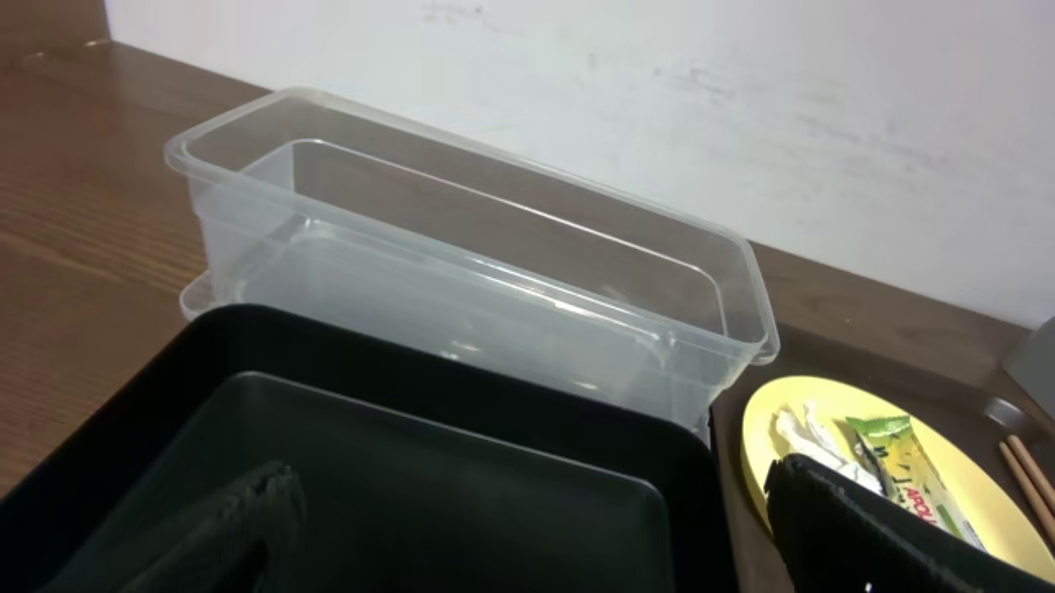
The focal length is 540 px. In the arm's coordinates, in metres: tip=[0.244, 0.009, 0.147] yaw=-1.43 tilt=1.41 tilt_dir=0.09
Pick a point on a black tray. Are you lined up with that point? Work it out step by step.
Black tray: at (412, 478)
Spot straight below the gripper: below the picture
Gap right in the picture ≈ -0.016 m
Gap up in the picture ≈ 0.103 m
Picture right, in the arm's axes = (cos(yaw), sin(yaw)) = (cos(-1.43), sin(-1.43)) = (0.140, -0.990)
Picture up, in the arm's axes = (-sin(yaw), cos(yaw)) = (0.990, 0.140)
Move = gap right × picture right + gap up × picture up = -0.016 × (0.140, -0.990) + 0.103 × (0.990, 0.140) = (0.100, 0.030) m
Goal = tip + move = (0.244, 0.009) + (0.100, 0.030) = (0.344, 0.039) m
Distance to move = √(0.100² + 0.030²) = 0.104 m
Lined up (within 0.02 m)? 0.104 ≥ 0.02, so no
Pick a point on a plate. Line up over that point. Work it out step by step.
Plate: at (849, 406)
Spot straight below the gripper: below the picture
Gap right in the picture ≈ 0.277 m
Gap up in the picture ≈ 0.208 m
Picture right, in the arm's axes = (cos(yaw), sin(yaw)) = (cos(-1.43), sin(-1.43)) = (0.140, -0.990)
Picture up, in the arm's axes = (-sin(yaw), cos(yaw)) = (0.990, 0.140)
Move = gap right × picture right + gap up × picture up = 0.277 × (0.140, -0.990) + 0.208 × (0.990, 0.140) = (0.245, -0.245) m
Goal = tip + move = (0.244, 0.009) + (0.245, -0.245) = (0.489, -0.236) m
Distance to move = √(0.245² + (-0.245)²) = 0.346 m
Lined up to begin with (within 0.02 m)? 0.346 ≥ 0.02, so no
